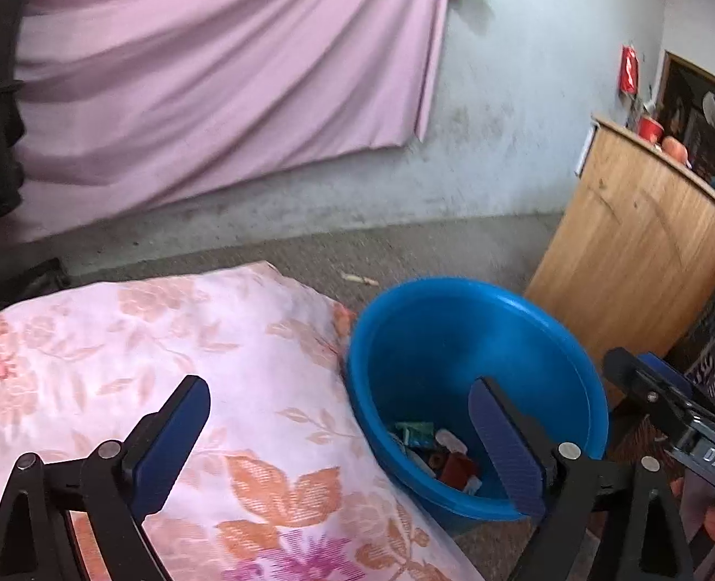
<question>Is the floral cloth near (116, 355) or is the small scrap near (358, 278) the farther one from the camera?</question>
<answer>the small scrap</answer>
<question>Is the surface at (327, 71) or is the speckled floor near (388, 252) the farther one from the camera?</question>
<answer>the speckled floor near (388, 252)</answer>
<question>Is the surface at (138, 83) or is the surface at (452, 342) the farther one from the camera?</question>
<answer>the surface at (138, 83)</answer>
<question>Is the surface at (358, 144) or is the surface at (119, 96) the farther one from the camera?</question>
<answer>the surface at (358, 144)</answer>
